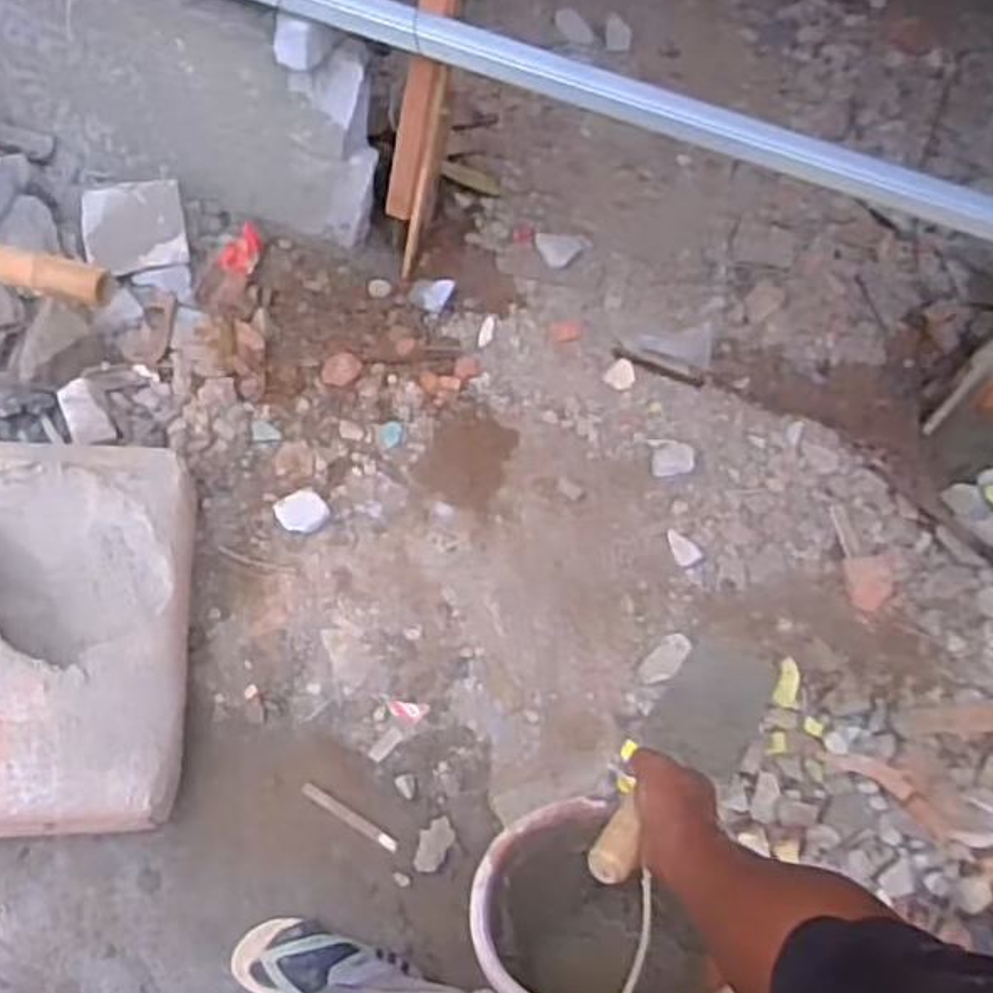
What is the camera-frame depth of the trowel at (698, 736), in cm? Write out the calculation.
Edges: (755, 653), (596, 880)
Real span across the line of sight ~ 24.4 cm
Span in the image = sqrt((755 - 596)**2 + (880 - 653)**2) = 277 px
Focal length ~ 940 px
Depth = focal length * real span / span in the image = 940 * 24.4 / 277 = 82.8 cm
